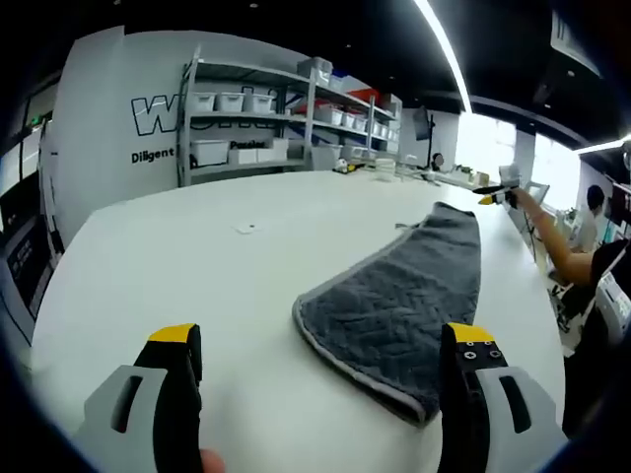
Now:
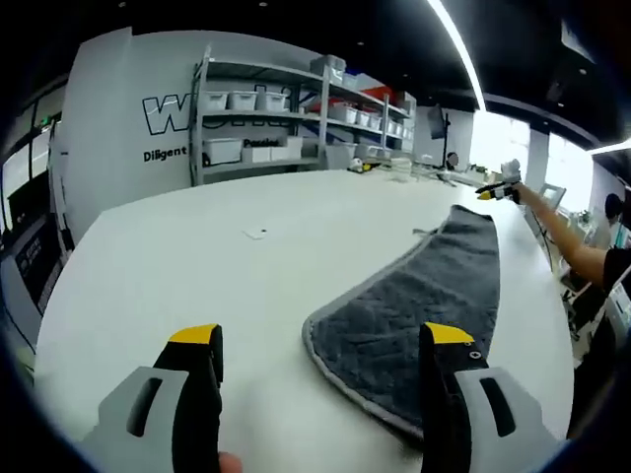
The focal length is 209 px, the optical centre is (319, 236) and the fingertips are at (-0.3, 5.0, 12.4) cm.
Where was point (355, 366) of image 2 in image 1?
[343, 340]
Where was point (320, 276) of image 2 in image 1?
[307, 264]
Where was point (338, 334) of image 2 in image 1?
[326, 314]
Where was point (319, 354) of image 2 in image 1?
[309, 329]
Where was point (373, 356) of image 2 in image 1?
[359, 332]
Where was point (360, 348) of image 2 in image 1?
[347, 325]
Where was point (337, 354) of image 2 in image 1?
[325, 330]
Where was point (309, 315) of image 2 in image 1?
[298, 296]
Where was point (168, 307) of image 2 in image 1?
[159, 302]
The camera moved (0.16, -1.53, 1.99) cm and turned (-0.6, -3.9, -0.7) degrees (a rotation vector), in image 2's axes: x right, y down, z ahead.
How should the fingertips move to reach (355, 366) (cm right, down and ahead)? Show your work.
Same point in image 1: (343, 340)
Lens distortion: too large to triangulate
Depth ≈ 14.2 cm
Right of the camera ≈ 2.8 cm
Down from the camera ≈ 10.3 cm
From the fingertips = (right, down, depth) − fingertips = (2.8, 10.3, 14.2) − (-0.3, 5.0, 12.4) = (3.1, 5.3, 1.8) cm
Would closing now pinch that exact spot? no
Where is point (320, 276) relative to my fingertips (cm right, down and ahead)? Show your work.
Same point in image 1: (307, 264)
Lens distortion: small
With the camera's turn undone = (307, 264) rotated by (0.6, 3.9, 0.7) degrees = (321, 262)
Disparity in y = 262 − 276 = -14 px
Pixels from centre = 262 − 236 = 26 px
Depth = (focal length × move down − pixels from centre × move ahead) / disparity = (209 × (-1.53) − 26 × 1.99) / (-14) = (-319.77 − 51.74) / (-14) = -371.51 / (-14) = 26.5 cm
Right of the camera = (x − centre x) × depth / focal length = (320 − 319) × 26.5 / 209 = 0.1 cm
Down from the camera = (y − centre y) × depth / focal length = (276 − 236) × 26.5 / 209 = 5.1 cm
From the fingertips = (right, down, depth) − fingertips = (0.1, 5.1, 26.5) − (-0.3, 5.0, 12.4) = (0.4, 0.1, 14.1) cm
Would closing now pinch that exact spot? no
